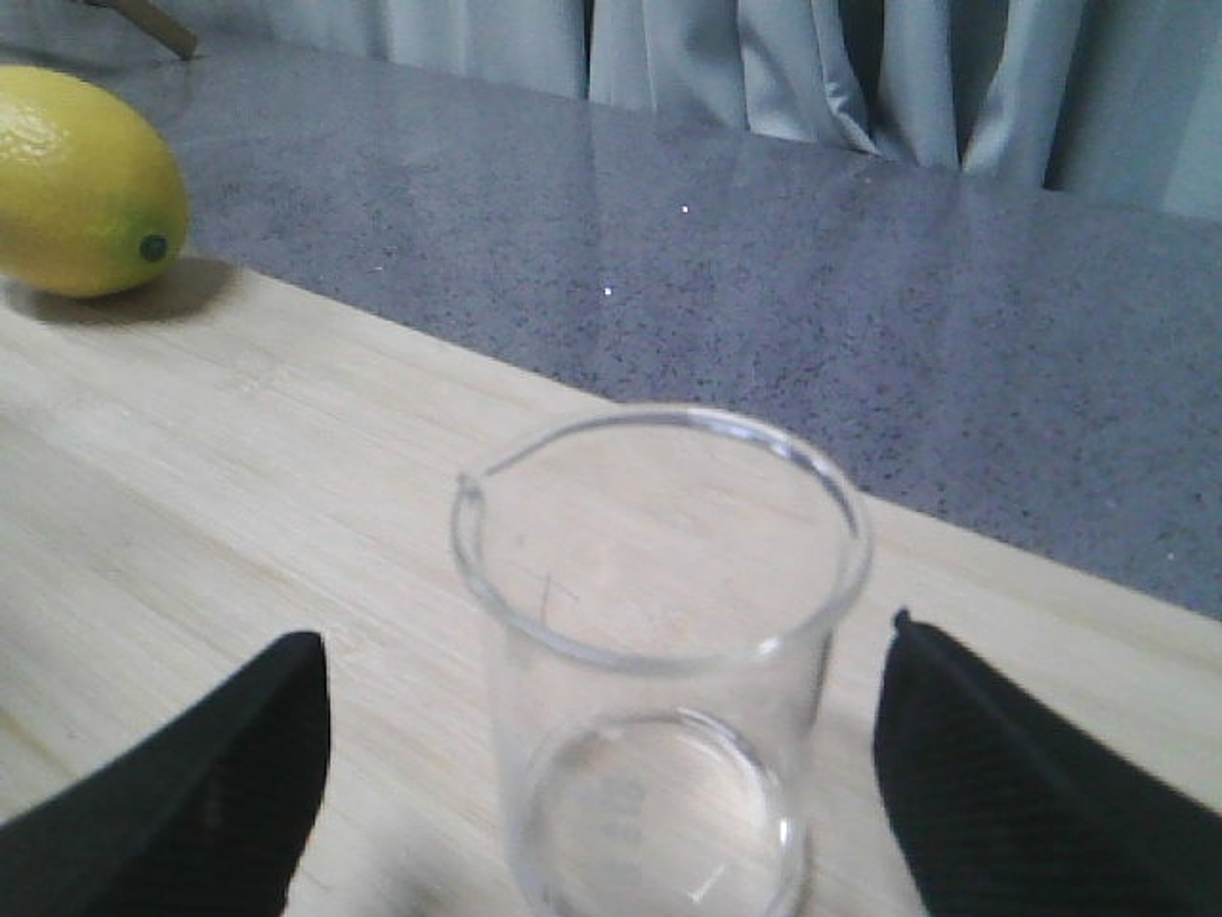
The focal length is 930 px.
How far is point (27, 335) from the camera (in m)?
0.273
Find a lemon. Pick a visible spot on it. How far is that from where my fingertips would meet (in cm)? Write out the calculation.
Where the fingertips would meet: pixel (623, 692), depth ≈ 11.7 cm
Lemon: pixel (96, 211), depth ≈ 26.3 cm
Ahead = object depth - fingertip depth = 26.3 - 11.7 = 14.6 cm
Right of the fingertips ≈ -14.6 cm
Down from the fingertips ≈ -9.5 cm
Straight-line distance = √(ahead² + right² + down²) = √(14.6² + (-14.6)² + (-9.5)²) = 22.7 cm
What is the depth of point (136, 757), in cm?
8.3
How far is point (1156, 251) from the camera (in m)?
0.393
